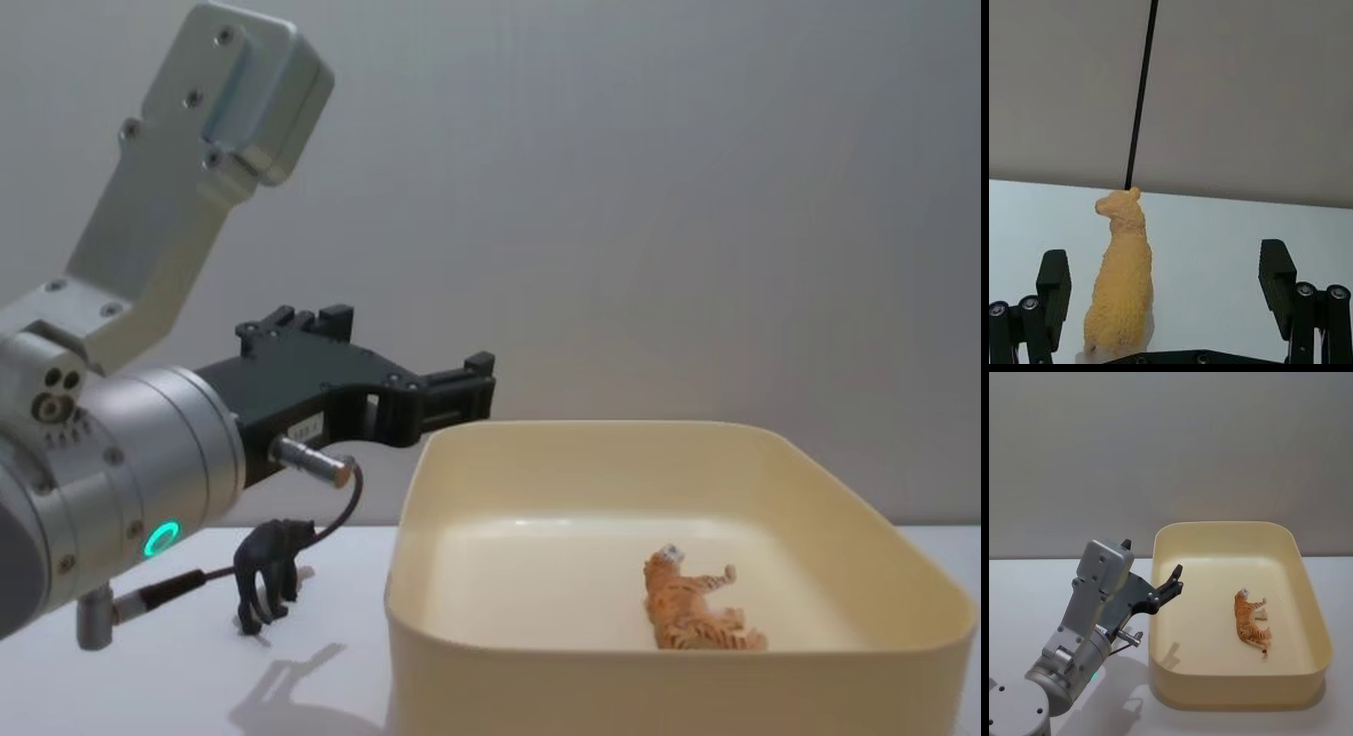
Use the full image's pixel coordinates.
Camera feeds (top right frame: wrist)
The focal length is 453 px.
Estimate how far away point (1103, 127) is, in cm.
31.3
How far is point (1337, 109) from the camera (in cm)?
30.4
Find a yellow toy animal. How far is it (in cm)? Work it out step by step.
Pixel: (1122, 283)
Opposite edges: (1097, 275), (1152, 275)
Size in pixels = 1152 - 1097 = 55 px
Real size ≈ 2.6 cm
Depth = focal length × real size / size in pixels = 453 × 2.6 / 55 = 21.4 cm
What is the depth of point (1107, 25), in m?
0.266
